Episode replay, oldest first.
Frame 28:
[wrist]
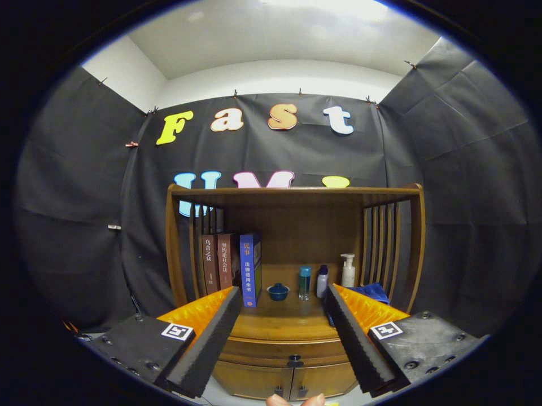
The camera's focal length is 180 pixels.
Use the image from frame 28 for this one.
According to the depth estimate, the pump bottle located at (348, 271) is 20.6 inches from the camera.
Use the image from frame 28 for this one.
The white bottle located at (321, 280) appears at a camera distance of 21.2 inches.
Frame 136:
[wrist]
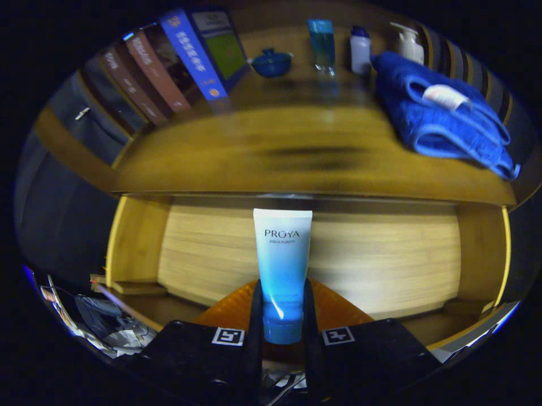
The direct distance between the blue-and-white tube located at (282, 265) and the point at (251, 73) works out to 15.1 inches.
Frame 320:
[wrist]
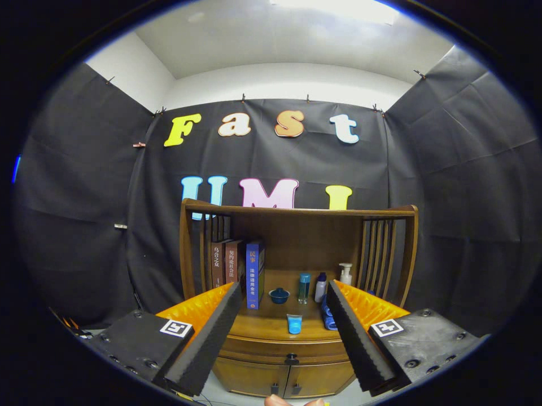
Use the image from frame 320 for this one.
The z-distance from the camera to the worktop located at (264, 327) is 16.0 inches.
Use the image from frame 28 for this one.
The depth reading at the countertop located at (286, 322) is 15.1 inches.
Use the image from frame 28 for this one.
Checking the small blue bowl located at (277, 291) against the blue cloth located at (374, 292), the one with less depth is the blue cloth.
